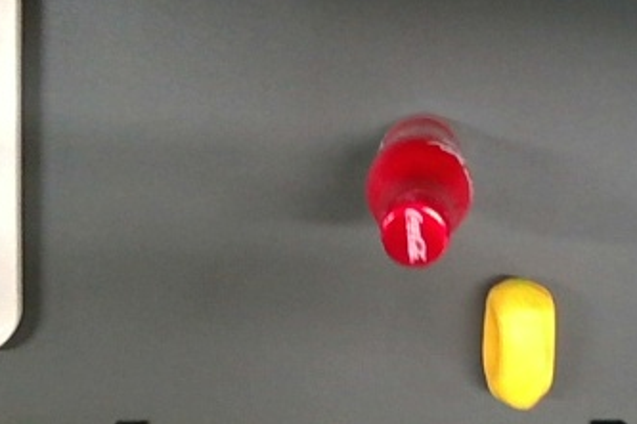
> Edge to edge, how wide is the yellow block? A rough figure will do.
4 cm
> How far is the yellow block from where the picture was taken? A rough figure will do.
44 cm
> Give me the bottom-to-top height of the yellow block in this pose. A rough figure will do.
4 cm
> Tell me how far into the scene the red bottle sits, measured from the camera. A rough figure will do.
31 cm
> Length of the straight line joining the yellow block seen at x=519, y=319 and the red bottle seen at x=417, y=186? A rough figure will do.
17 cm
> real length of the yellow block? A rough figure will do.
8 cm
